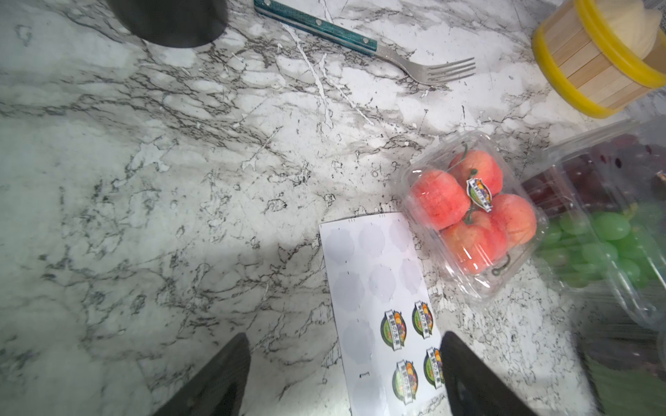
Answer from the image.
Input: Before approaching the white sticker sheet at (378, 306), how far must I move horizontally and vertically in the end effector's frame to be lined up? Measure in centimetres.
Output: 2.5 right / 3.7 down
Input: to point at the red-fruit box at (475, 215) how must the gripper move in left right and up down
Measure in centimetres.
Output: 9.0 right / 1.6 up
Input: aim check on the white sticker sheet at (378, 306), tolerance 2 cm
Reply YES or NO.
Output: NO
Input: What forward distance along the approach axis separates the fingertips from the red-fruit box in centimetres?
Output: 7.5
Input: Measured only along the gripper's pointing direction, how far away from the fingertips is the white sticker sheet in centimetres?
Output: 5.2
